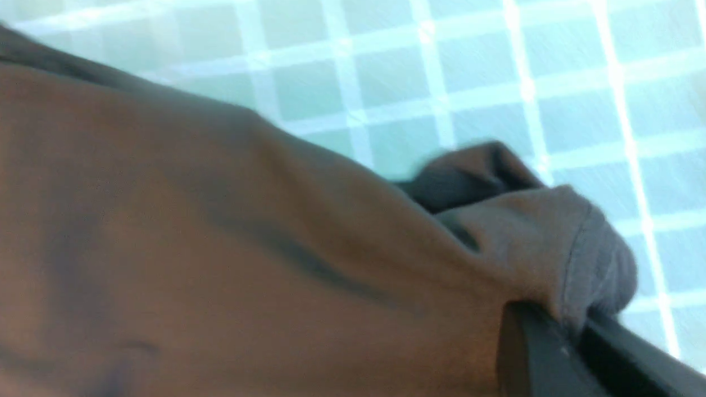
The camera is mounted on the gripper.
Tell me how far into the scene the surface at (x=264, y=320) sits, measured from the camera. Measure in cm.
22.9 centimetres
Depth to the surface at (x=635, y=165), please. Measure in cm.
27.3 centimetres
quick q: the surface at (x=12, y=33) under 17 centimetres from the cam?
no
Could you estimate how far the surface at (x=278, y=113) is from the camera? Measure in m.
0.290 metres
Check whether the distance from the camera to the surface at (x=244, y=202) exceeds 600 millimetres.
no
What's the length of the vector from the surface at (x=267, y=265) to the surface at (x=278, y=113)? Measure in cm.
9.9 centimetres
